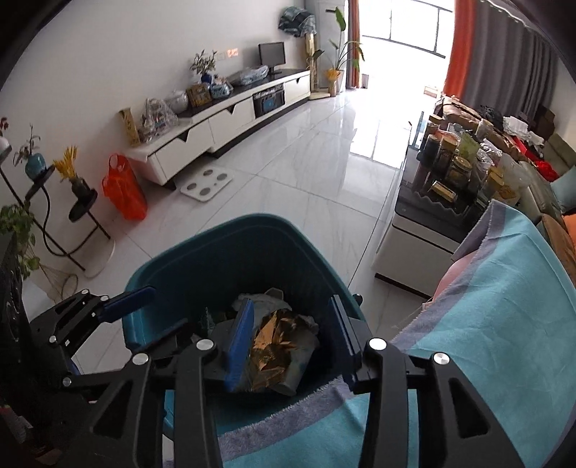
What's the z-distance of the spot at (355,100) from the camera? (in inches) 90.9
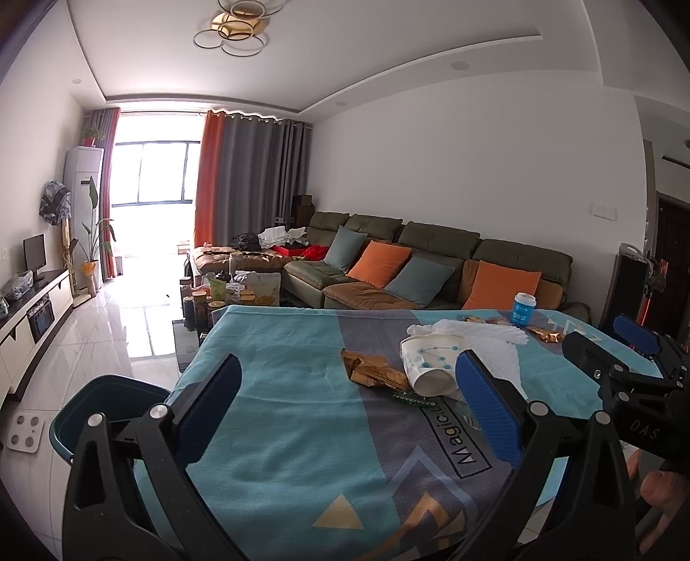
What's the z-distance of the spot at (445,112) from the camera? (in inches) 77.7
